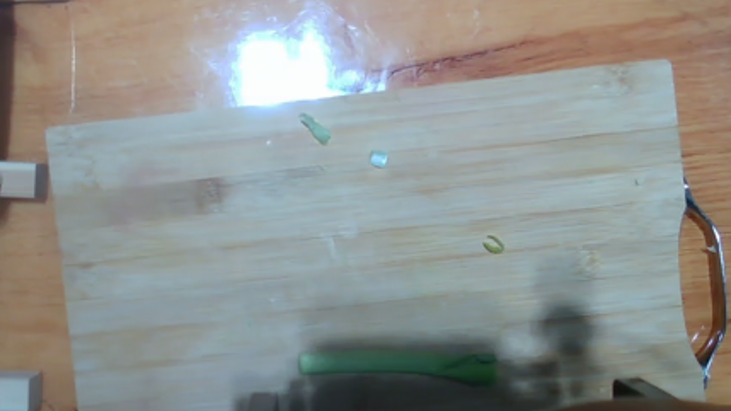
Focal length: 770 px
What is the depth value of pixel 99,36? approx. 0.42m
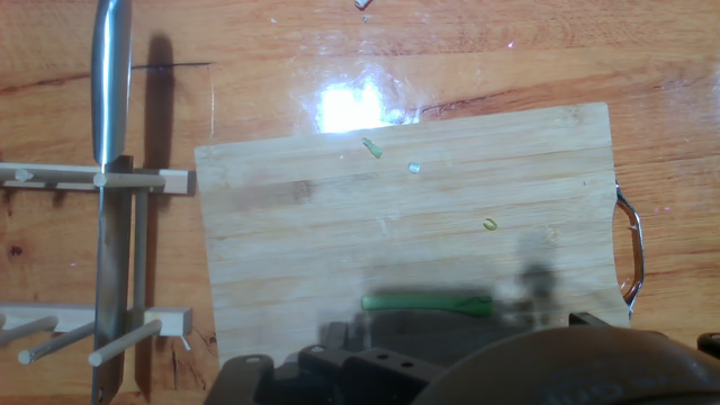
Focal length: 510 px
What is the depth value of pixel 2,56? approx. 0.42m
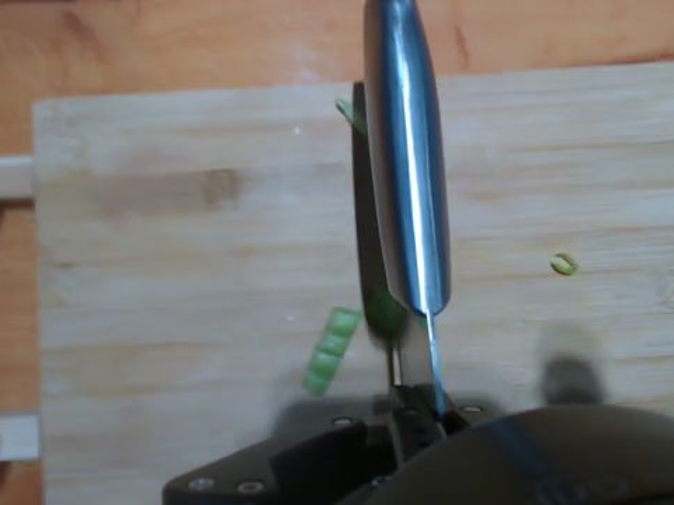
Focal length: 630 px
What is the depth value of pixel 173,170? approx. 0.28m
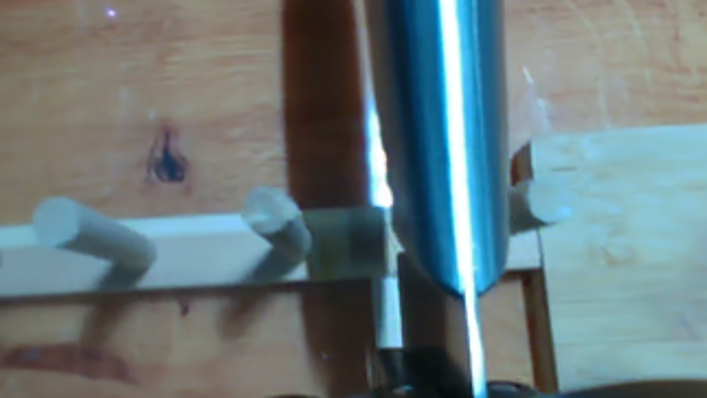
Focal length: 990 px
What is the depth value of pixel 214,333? approx. 0.28m
